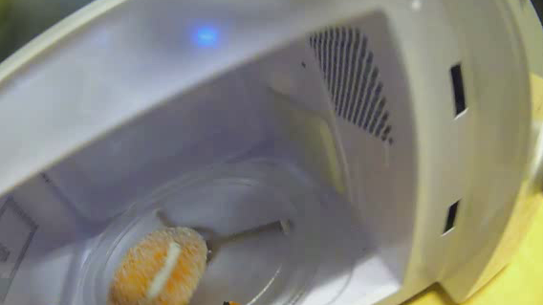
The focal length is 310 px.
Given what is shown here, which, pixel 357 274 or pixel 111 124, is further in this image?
pixel 357 274

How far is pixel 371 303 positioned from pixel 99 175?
33.4 cm

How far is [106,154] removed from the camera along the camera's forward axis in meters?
0.331

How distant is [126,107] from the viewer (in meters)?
0.073

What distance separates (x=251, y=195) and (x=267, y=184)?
0.021 m

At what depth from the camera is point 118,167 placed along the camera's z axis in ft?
1.114

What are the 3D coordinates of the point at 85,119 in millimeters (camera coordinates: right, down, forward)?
(-49, -11, 70)

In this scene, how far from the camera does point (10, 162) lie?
0.065 meters

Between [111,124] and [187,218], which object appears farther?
[187,218]

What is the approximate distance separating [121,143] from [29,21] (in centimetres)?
27.7

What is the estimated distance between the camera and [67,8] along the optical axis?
1.113ft

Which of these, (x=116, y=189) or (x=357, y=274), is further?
(x=116, y=189)

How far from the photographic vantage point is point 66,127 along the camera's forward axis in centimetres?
6.9

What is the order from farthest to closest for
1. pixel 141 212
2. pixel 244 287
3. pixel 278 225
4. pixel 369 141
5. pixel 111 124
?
1. pixel 141 212
2. pixel 278 225
3. pixel 244 287
4. pixel 369 141
5. pixel 111 124

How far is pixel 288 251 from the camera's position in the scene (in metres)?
0.218

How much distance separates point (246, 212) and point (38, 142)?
22.0cm

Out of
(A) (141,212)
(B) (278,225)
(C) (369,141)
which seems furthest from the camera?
(A) (141,212)

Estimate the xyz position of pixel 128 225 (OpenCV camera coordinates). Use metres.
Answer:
(-0.150, 0.089, 0.291)

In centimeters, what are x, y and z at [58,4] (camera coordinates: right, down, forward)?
(-28.1, -27.2, 32.9)

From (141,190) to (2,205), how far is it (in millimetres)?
172

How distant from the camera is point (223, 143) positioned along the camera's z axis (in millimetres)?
372

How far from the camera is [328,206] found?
245mm

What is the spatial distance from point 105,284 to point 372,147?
24.2cm
